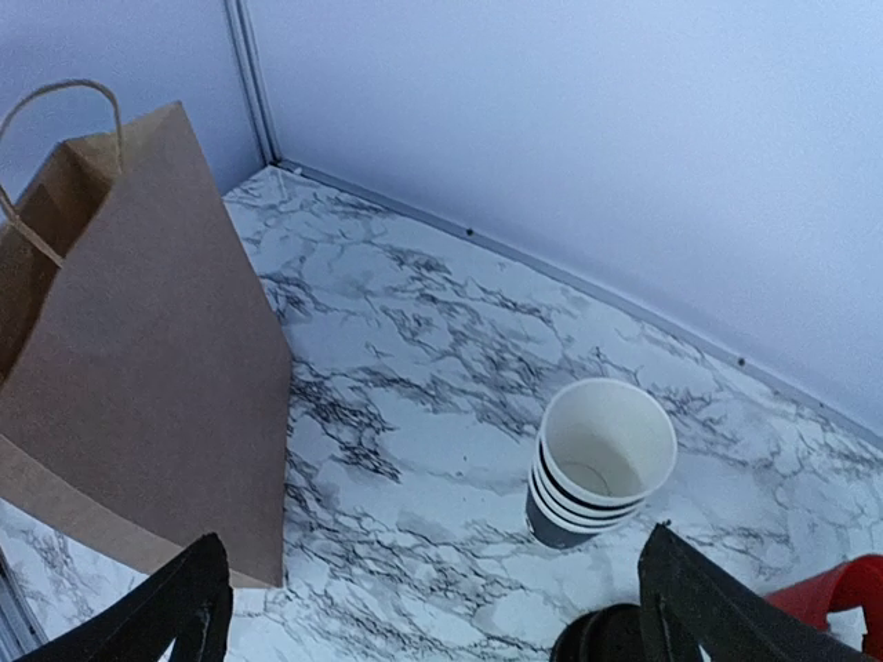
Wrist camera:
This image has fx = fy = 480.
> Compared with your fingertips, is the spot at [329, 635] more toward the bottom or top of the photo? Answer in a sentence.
The spot at [329, 635] is closer to the bottom edge than the fingertips.
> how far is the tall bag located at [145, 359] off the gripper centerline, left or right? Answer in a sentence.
Taken left-right from the claw, the tall bag is located 0.160 metres left.
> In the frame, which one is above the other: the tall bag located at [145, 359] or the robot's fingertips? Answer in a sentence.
In the frame, the tall bag located at [145, 359] is above the robot's fingertips.
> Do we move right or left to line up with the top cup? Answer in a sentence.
Measured against the claw, the top cup lies right.
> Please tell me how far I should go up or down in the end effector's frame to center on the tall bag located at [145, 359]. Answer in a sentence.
The up/down offset of the tall bag located at [145, 359] from the tool axis, in the gripper's own frame, is 0.031 metres down.
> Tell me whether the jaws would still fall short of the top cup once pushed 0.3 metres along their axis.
no
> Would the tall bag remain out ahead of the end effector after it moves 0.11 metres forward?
yes
